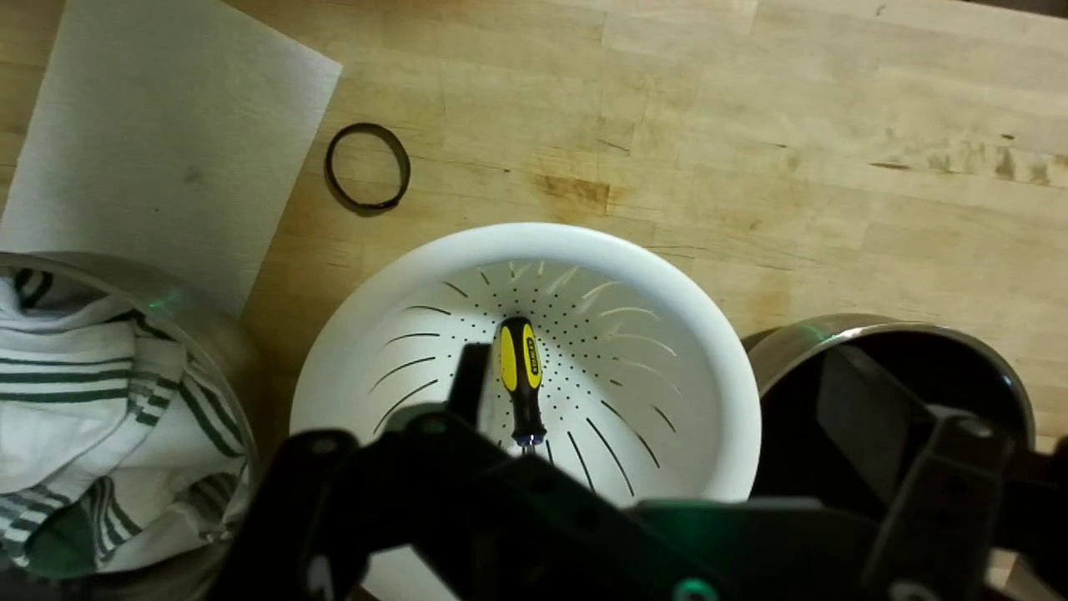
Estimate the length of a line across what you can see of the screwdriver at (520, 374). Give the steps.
Actual size: about 9.5 cm
Edge pixels: (508, 318), (536, 445)
Size in the image = sqrt((536 - 508)^2 + (445 - 318)^2) = 130 px
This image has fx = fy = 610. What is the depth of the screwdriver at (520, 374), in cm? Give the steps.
Distance = focal length * actual size / size in the image = 610 * 9.5 / 130 = 44.6 cm
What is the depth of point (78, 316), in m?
0.370
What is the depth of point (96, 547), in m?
0.407
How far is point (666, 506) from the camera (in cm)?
10.0
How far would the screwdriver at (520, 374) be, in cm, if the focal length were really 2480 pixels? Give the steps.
Distance = focal length * actual size / size in the image = 2480 * 9.5 / 130 = 181.2 cm
